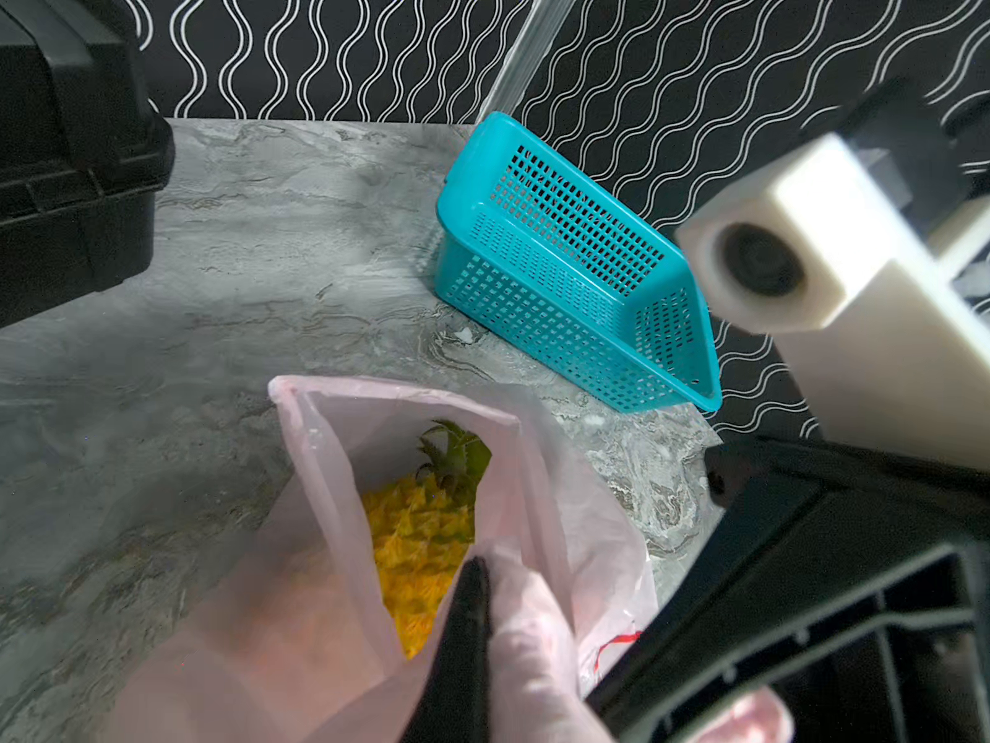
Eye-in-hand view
Input: In this image, is the teal basket at [557, 267] narrower than 60 cm? Write 1 for yes and 0 for no.
Output: 1
Input: What's the depth of the teal basket at [557, 267] in this frame?
Output: Depth: 60.4 cm.
